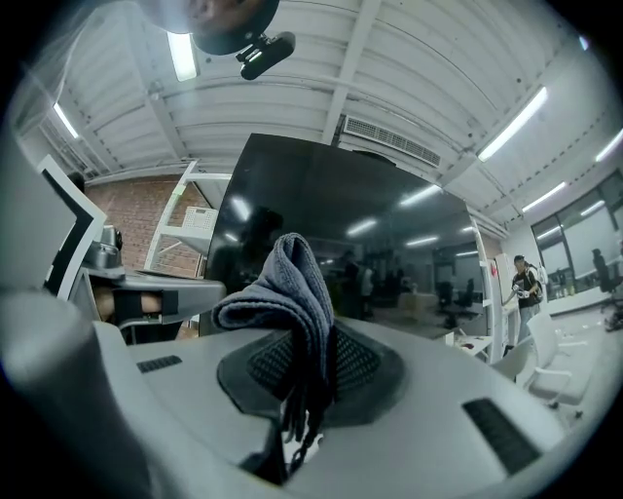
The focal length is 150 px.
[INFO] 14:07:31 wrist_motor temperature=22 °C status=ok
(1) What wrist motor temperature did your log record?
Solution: The log recorded a wrist motor temperature of 22 °C.
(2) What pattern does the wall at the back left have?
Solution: A brick pattern
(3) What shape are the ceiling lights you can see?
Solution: They are long, narrow rectangular strips.
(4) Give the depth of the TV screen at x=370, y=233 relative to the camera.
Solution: Estimated at 44.7 centimeters.
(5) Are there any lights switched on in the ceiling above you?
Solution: Yes, several ceiling lights are on.
